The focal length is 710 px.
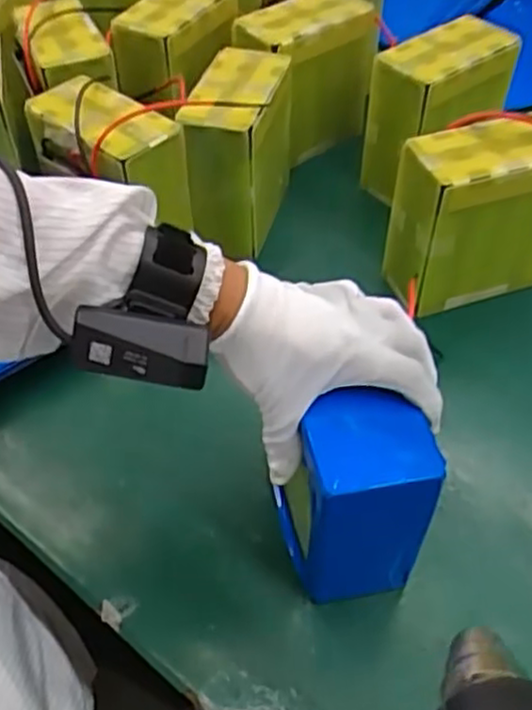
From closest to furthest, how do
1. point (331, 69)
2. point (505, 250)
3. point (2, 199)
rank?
point (2, 199)
point (505, 250)
point (331, 69)

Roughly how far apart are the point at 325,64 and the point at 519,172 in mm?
285

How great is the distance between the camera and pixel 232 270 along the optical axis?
0.408 meters

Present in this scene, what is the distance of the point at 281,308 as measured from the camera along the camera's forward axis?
1.336 feet

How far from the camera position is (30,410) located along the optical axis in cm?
61.3

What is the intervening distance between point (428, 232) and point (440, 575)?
11.51 inches

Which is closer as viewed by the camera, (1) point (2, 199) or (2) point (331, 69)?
(1) point (2, 199)

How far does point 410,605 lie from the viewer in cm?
48.7

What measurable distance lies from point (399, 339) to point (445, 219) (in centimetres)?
21.0

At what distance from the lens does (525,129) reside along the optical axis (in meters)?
0.634

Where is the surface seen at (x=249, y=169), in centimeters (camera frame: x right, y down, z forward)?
(-1.6, -16.6, 66.5)

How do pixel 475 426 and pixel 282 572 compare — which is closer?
pixel 282 572

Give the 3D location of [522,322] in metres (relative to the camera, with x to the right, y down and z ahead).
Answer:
(0.234, -0.028, 0.657)

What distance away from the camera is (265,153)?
69.4 cm

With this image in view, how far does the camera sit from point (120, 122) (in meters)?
0.626

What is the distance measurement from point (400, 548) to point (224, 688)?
15.0 centimetres

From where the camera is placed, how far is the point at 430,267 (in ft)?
2.127

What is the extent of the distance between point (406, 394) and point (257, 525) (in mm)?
175

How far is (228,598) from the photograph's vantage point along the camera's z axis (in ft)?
1.608

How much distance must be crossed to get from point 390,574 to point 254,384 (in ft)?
0.577

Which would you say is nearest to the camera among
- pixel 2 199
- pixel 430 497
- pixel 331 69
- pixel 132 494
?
pixel 2 199

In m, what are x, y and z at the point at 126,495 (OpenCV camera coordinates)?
(-0.109, 0.111, 0.545)

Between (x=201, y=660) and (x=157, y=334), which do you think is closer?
(x=157, y=334)
